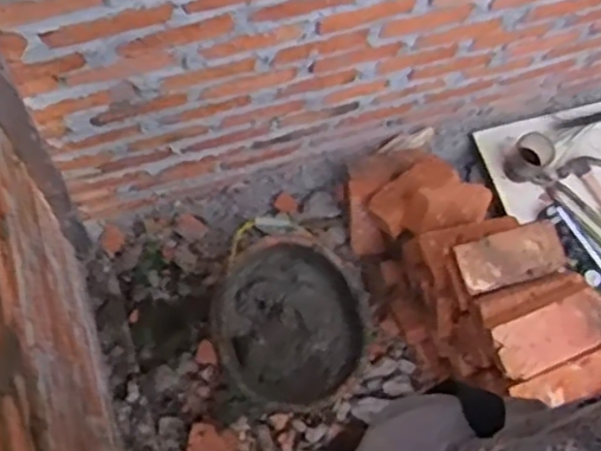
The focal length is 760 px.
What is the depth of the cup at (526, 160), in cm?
147.5
